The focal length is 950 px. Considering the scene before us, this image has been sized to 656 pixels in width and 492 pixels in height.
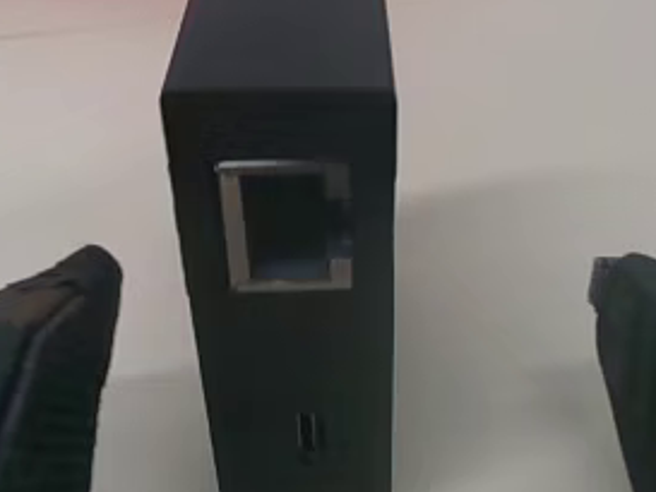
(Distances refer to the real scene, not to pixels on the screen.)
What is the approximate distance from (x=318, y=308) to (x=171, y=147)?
0.070ft

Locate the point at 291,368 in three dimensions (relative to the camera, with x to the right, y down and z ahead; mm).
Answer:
(-4, 12, 96)

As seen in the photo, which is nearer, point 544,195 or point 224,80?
point 224,80

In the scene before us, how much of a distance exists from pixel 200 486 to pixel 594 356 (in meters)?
0.05

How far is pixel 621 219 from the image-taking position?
150 millimetres

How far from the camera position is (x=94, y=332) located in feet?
0.32

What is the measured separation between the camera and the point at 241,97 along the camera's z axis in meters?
0.08

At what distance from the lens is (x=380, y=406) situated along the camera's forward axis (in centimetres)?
10.0

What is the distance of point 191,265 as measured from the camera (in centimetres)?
8.9

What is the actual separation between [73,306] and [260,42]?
3.1cm

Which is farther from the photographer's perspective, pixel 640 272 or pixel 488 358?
pixel 488 358

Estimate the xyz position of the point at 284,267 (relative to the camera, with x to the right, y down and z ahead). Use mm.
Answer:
(-4, 2, 90)

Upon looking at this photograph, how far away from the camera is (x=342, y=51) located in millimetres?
87

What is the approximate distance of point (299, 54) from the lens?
87mm

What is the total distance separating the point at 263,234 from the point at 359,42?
20 millimetres

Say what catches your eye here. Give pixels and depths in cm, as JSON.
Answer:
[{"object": "box", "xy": [282, 205], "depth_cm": 8.6}]

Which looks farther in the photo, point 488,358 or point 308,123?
point 488,358

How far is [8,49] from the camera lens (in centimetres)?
22.3
